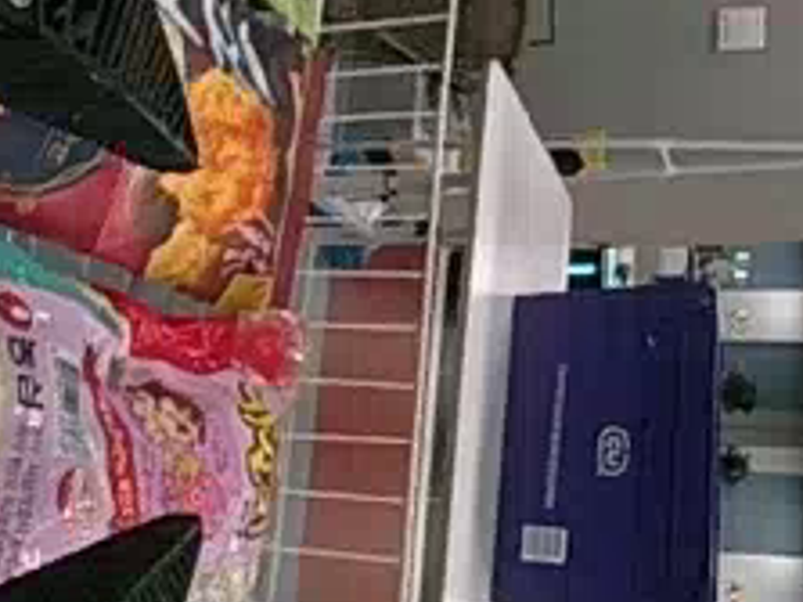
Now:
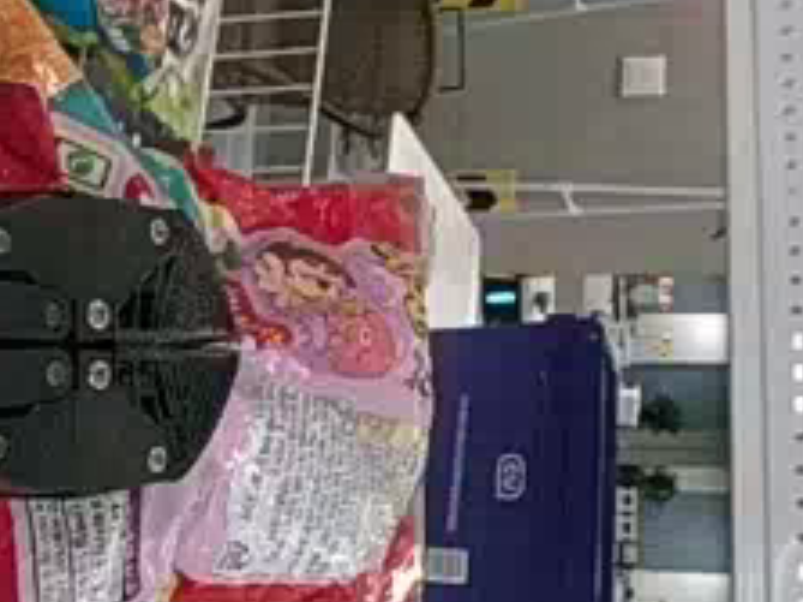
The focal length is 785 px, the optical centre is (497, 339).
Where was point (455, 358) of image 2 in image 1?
[550, 329]
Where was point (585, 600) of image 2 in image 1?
[694, 580]
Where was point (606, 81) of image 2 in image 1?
[703, 34]
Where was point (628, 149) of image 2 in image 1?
[727, 106]
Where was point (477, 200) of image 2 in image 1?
[564, 162]
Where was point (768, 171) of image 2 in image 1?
out of view
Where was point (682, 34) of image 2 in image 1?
out of view
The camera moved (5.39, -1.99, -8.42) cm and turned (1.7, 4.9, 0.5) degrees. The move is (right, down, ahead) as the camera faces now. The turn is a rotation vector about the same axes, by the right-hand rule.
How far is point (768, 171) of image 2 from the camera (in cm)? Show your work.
In image 1: out of view, so can't triangulate
Depth ≈ 41.4 cm
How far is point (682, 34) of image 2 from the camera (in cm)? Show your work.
In image 1: out of view, so can't triangulate
Depth ≈ 226.6 cm
